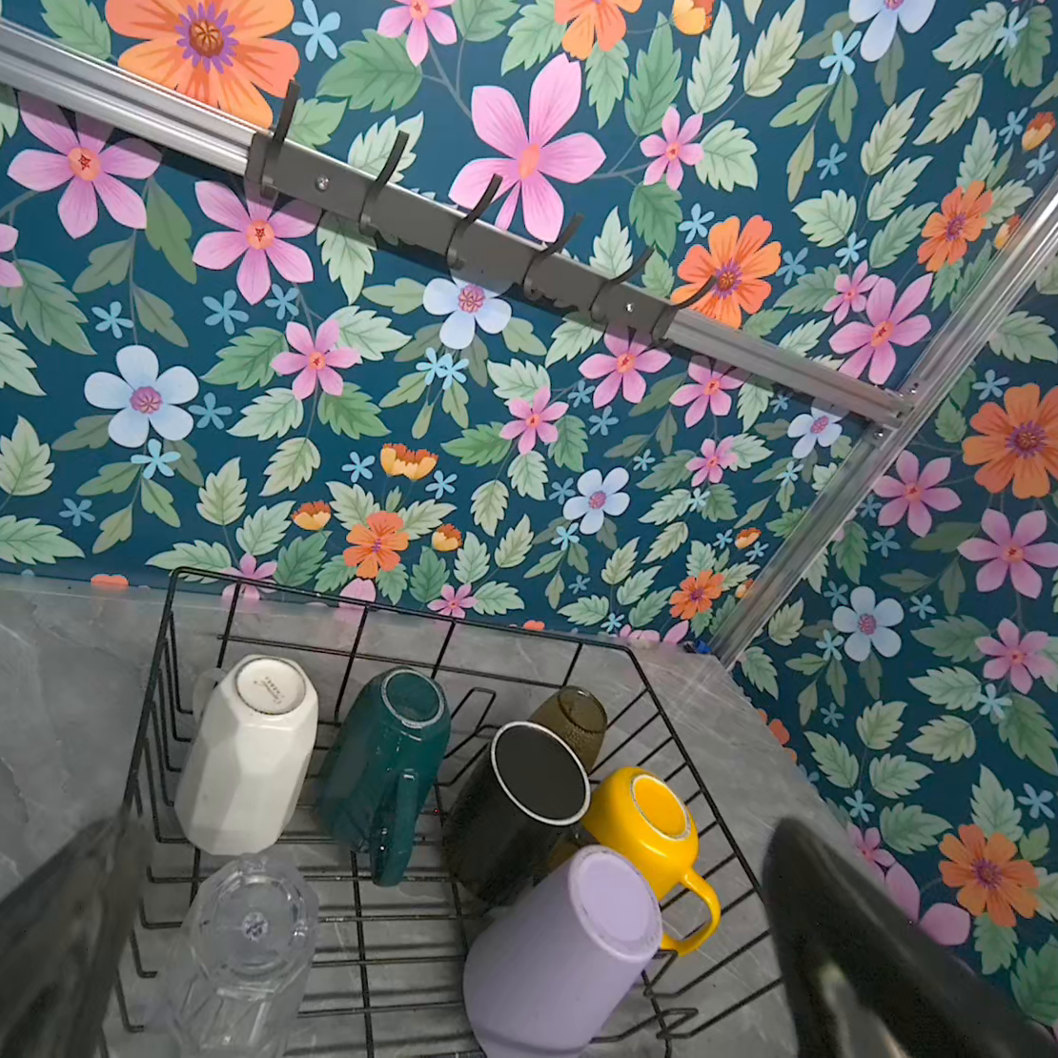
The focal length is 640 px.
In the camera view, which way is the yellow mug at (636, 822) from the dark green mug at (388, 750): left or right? right
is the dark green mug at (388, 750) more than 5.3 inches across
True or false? False
